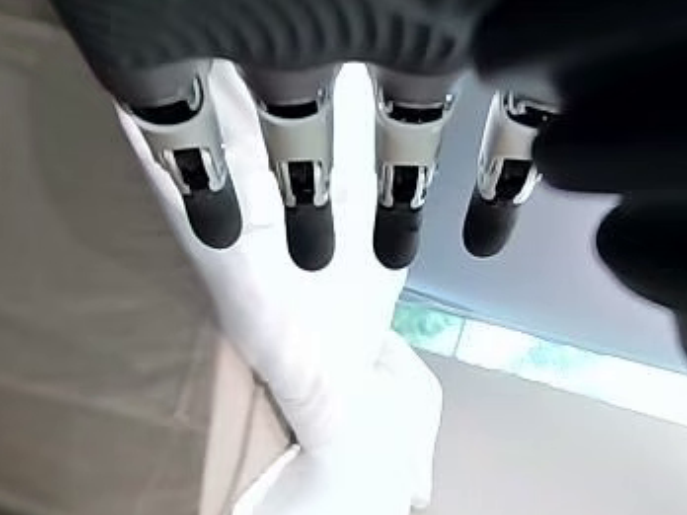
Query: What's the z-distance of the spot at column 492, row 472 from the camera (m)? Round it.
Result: Around 1.27 metres
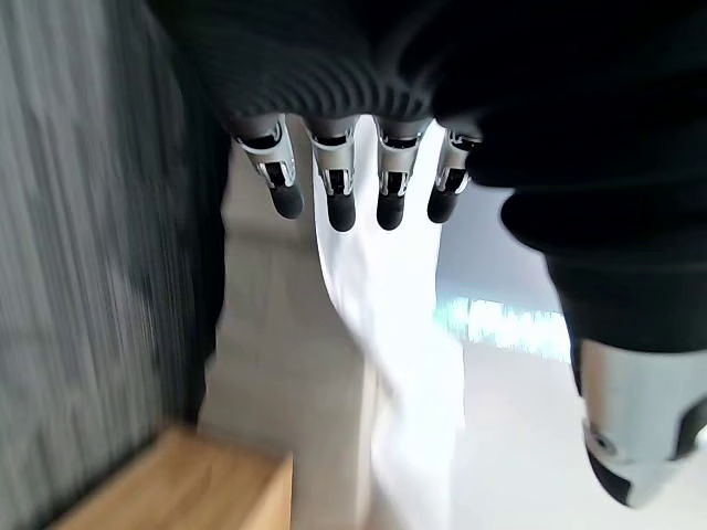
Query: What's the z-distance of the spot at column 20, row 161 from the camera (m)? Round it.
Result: Around 0.55 metres
